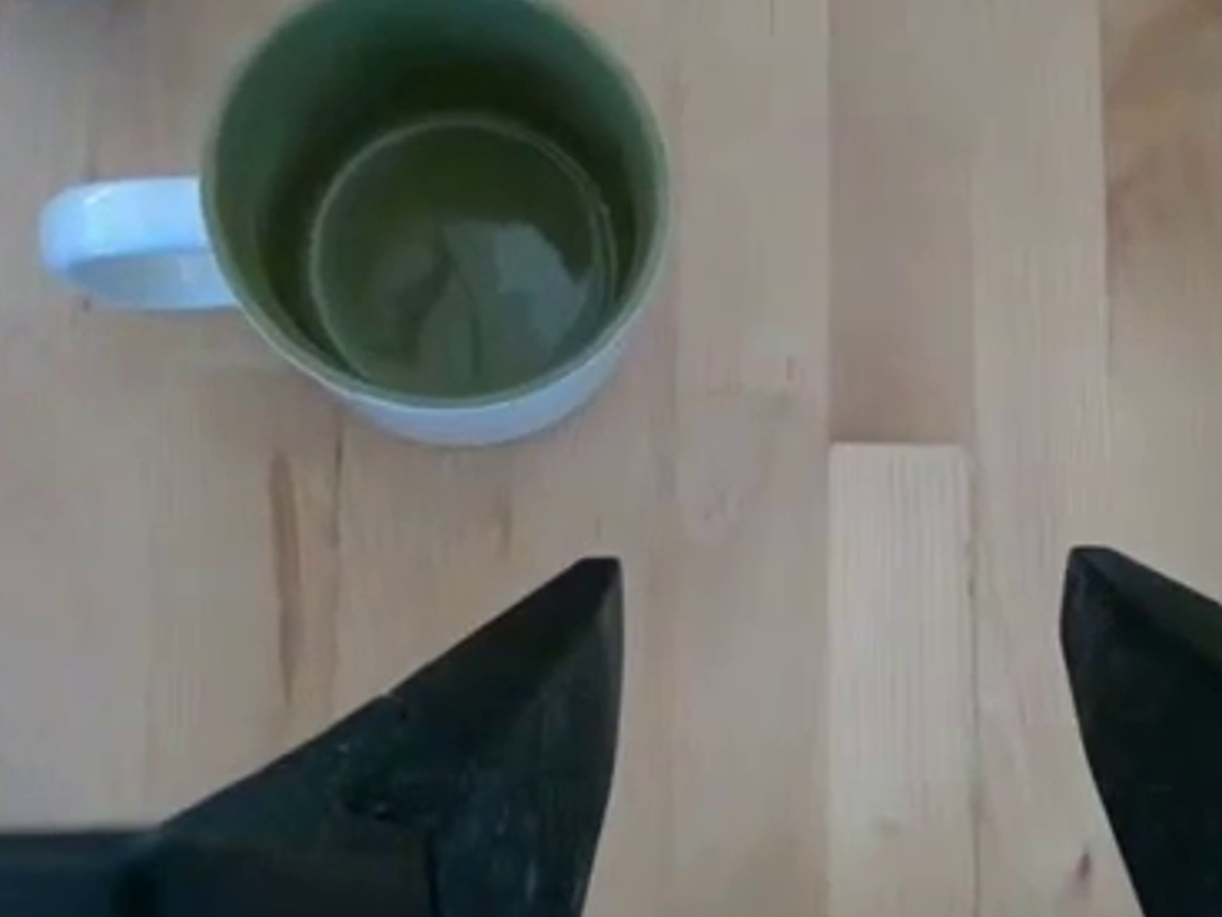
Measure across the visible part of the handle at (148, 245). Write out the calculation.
Real span ≈ 3.6 cm
Edges: (41, 253), (207, 242)
Span in pixels = √((207 - 41)² + (253 - 242)²) = 166 px
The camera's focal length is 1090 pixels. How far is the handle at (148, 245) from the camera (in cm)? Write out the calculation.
Distance from the camera = focal length · real span / span in pixels = 1090 · 3.6 / 166 = 23.6 cm
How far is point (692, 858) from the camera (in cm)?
31.3
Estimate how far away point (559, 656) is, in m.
0.080
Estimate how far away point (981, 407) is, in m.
0.340
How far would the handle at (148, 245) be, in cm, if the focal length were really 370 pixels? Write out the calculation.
Distance from the camera = focal length · real span / span in pixels = 370 · 3.6 / 166 = 8.0 cm
